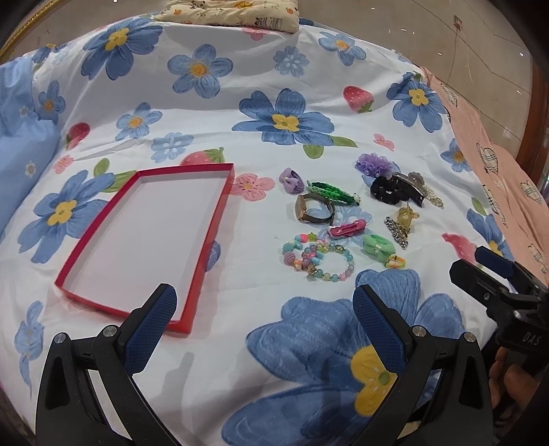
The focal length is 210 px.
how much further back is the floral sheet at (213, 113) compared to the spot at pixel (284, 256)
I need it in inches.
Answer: 10.7 inches.
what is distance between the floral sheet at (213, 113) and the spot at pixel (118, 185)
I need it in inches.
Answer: 12.7 inches.
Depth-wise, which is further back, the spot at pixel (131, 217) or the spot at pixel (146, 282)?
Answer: The spot at pixel (131, 217).
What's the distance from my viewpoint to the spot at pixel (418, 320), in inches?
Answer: 6.7 inches.
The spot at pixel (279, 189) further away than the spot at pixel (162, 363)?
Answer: Yes.
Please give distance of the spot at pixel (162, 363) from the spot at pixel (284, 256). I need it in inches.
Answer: 6.9 inches.
